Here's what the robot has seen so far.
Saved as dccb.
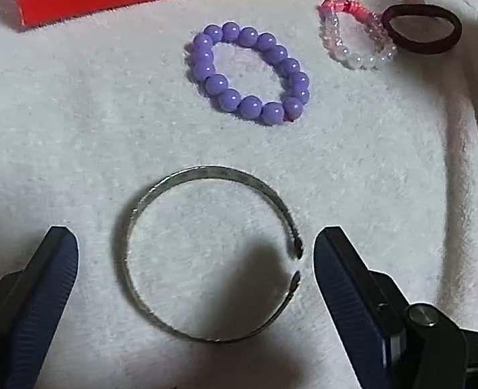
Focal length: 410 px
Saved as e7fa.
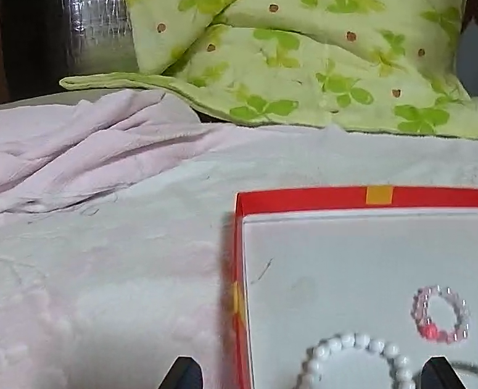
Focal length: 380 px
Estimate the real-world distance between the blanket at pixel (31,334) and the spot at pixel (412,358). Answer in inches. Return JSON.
{"result_in": 10.2}
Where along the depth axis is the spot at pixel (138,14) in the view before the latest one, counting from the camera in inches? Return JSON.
{"result_in": 7.6}
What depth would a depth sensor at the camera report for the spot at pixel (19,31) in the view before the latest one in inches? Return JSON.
{"result_in": 6.9}
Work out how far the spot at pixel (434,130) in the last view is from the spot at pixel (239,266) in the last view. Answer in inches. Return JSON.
{"result_in": 17.7}
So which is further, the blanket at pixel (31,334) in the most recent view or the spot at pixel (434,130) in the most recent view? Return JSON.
{"result": "spot at pixel (434,130) in the most recent view"}
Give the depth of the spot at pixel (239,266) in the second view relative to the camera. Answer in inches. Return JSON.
{"result_in": 9.8}
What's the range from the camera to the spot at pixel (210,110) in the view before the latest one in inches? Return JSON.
{"result_in": 6.6}
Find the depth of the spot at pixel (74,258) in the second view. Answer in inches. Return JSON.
{"result_in": 12.2}
